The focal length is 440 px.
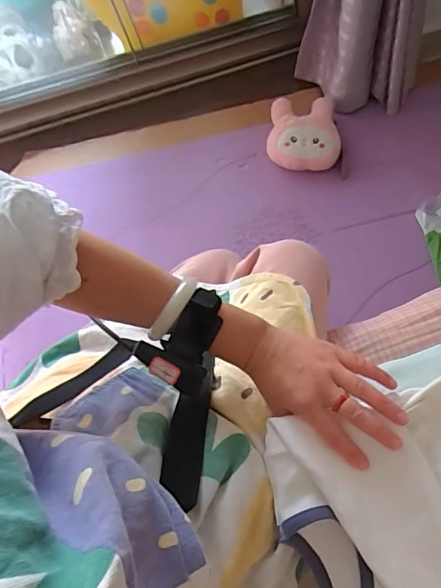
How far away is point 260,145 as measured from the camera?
1220 mm

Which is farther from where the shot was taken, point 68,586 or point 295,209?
point 295,209

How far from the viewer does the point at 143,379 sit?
45.5cm

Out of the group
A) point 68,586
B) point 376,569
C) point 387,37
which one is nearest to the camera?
point 68,586

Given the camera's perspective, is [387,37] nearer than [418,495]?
No

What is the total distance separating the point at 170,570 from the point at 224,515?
84 mm

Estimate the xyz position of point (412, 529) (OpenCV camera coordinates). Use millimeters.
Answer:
(166, 204, 343)

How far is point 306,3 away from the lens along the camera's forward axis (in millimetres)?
1269

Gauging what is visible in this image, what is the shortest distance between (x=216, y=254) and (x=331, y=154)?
61.4 cm

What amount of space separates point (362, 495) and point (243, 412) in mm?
136

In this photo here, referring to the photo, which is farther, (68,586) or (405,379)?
(405,379)

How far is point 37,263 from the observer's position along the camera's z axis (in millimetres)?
345

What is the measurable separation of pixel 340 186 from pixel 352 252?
7.73 inches

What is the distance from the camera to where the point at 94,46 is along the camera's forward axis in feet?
4.698

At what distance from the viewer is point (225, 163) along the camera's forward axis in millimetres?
1220

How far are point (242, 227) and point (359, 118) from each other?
18.28 inches

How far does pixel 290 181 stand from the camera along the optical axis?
117.7 centimetres

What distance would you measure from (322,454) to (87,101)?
1.226 m

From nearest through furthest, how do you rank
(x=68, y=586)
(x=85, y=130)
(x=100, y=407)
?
(x=68, y=586) → (x=100, y=407) → (x=85, y=130)

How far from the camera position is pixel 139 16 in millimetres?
1229

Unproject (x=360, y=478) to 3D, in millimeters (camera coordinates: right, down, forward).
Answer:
(127, 168, 371)

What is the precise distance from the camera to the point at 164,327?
419 mm

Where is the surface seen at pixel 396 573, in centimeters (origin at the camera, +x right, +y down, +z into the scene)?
(15.0, 23.8, 33.8)
